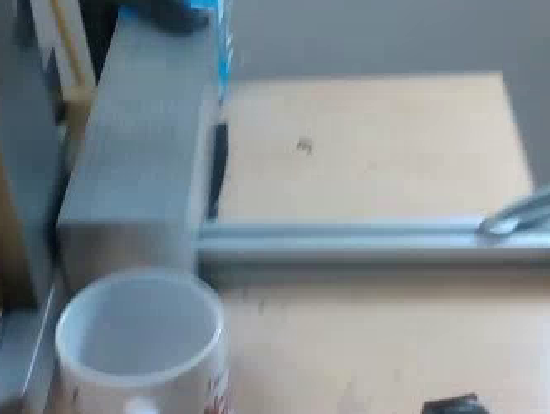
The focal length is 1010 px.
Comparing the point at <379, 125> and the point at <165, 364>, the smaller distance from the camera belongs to the point at <165, 364>.
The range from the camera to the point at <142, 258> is 586 mm.
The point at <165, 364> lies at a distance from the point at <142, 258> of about 77 mm.
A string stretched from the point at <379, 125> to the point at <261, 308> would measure 227 mm.
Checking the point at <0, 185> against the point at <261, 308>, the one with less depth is the point at <0, 185>.
